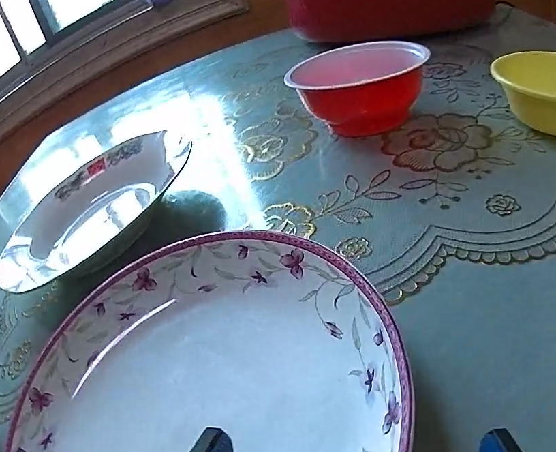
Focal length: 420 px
(1) Tell me if the purple-rimmed floral plate at (x=228, y=397) is nearer to the camera than 320 millimetres.
Solution: Yes
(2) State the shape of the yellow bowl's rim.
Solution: The yellow bowl's rim is round.
(3) I'm trying to tell which is farther from the camera, point (x=333, y=247) or point (x=199, y=198).
Solution: Point (x=199, y=198)
(4) What's the distance from my viewpoint to the red bowl at (x=361, y=86) (mm)?
Solution: 277 millimetres
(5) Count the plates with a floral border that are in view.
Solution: There are two plates with a floral border.
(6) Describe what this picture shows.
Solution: Decorated dishes and colourful bowls sit on a green tablecloth with gold floral patterns, near a bright window.
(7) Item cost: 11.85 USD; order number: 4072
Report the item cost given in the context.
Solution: 11.85 USD
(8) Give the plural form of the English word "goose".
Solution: Geese
